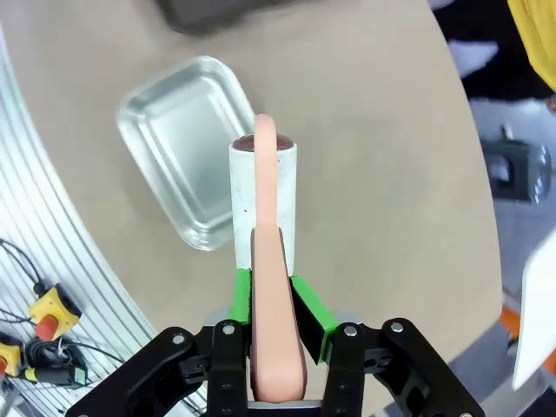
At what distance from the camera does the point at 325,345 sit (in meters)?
0.11

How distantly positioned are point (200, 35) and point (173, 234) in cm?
24.8

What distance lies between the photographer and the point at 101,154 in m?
0.34

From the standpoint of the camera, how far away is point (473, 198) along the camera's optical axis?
471mm

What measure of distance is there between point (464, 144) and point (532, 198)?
104.8cm

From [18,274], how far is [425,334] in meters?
0.79

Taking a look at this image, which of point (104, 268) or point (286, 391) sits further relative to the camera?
point (104, 268)

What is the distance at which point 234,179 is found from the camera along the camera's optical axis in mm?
189

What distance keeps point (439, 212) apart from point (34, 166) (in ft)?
2.28

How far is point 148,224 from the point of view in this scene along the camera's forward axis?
367 mm

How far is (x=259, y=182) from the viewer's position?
16.6 cm

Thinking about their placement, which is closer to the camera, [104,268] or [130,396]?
[130,396]

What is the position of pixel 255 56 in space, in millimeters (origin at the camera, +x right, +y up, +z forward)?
(-28, 193, 353)

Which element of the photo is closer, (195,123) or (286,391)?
(286,391)

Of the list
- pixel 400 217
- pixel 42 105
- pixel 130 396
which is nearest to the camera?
pixel 130 396

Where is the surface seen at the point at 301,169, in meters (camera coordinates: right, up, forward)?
(0.028, 0.056, 0.396)

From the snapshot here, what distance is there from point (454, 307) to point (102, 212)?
1.984 ft

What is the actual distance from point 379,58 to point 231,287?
37.2 centimetres

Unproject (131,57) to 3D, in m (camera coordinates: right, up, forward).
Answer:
(-0.177, 0.188, 0.319)

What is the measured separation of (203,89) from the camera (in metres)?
0.34

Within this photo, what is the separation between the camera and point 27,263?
0.46 m

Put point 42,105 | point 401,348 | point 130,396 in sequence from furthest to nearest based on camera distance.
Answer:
point 42,105
point 401,348
point 130,396

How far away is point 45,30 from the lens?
0.28m
